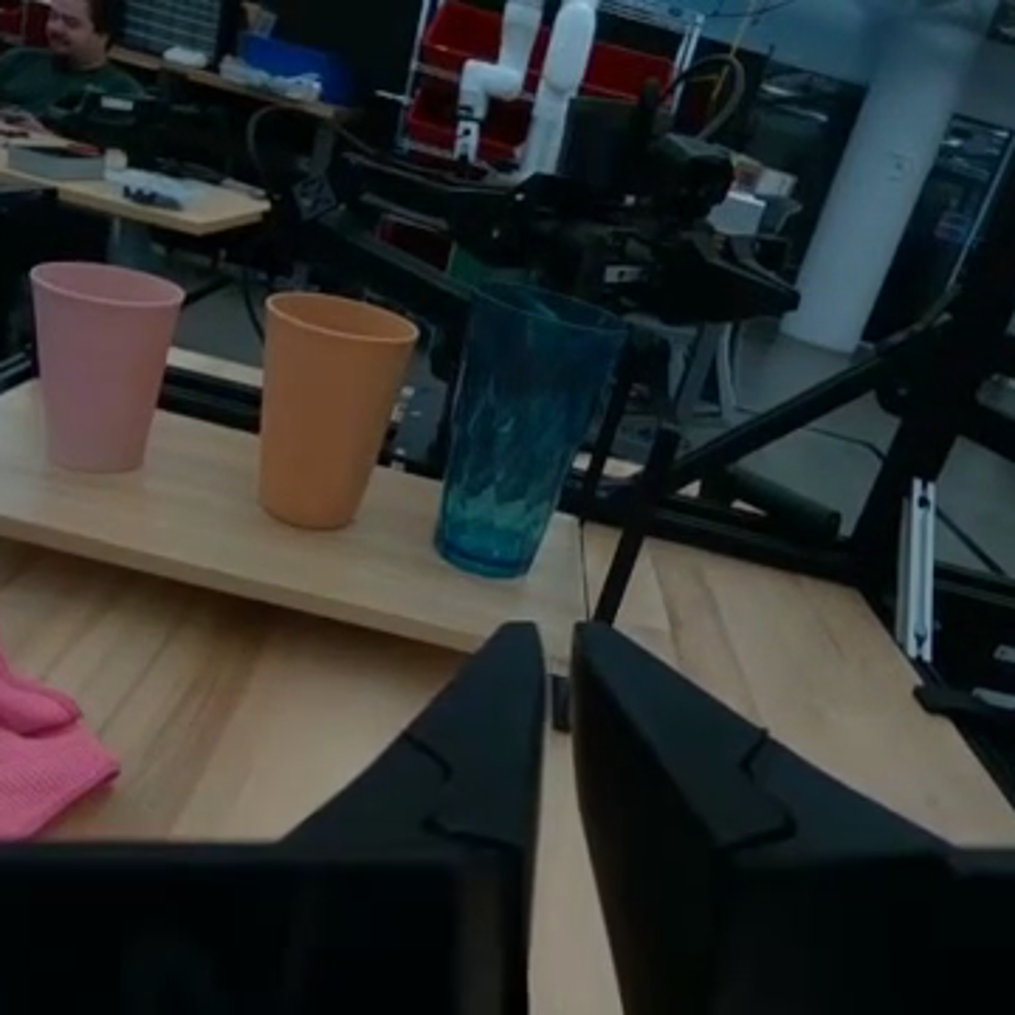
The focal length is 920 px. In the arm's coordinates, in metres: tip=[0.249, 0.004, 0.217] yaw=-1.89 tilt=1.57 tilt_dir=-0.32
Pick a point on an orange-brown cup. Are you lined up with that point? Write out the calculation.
Orange-brown cup: at (342, 342)
Spot straight below the gripper: below the image
Offset right in the image ≈ -0.080 m
Offset up in the image ≈ 0.380 m
Image right, in the arm's axes = (cos(yaw), sin(yaw)) = (cos(-1.89), sin(-1.89)) = (-0.314, -0.949)
Image up, in the arm's axes = (-sin(yaw), cos(yaw)) = (0.949, -0.314)
Move = offset right * image right + offset up * image up = -0.080 * (-0.314, -0.949) + 0.380 * (0.949, -0.314) = (0.386, -0.043) m
Target = tip + move = (0.249, 0.004) + (0.386, -0.043) = (0.635, -0.039) m
Distance to move = sqrt(0.386^2 + (-0.043)^2) = 0.388 m
Lined up (within 0.02 m)? 0.388 >= 0.02, so no
